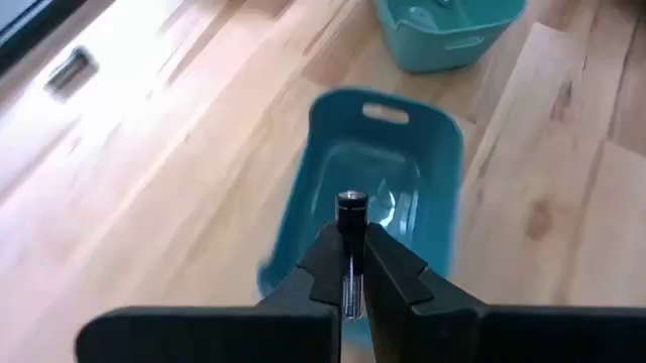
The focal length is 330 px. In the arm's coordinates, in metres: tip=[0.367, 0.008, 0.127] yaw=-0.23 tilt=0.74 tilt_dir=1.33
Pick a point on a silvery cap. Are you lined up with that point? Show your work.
Silvery cap: pixel (351, 234)
Spot straight below the gripper: (355, 241)
Gap right in the image ≈ -0.003 m
Gap up in the image ≈ -0.002 m
Image right, in the arm's axes = (cos(yaw), sin(yaw)) = (cos(-0.23), sin(-0.23)) = (0.974, -0.228)
Image up, in the arm's axes = (-sin(yaw), cos(yaw)) = (0.228, 0.974)
Move = gap right · image right + gap up · image up = -0.003 · (0.974, -0.228) + (-0.002) · (0.228, 0.974) = (-0.003, -0.001) m
Goal = tip + move = (0.367, 0.008) + (-0.003, -0.001) = (0.364, 0.007) m
Length of the move = √((-0.003)² + (-0.001)²) = 0.003 m
Lined up (within 0.02 m)? 0.003 < 0.02, so yes
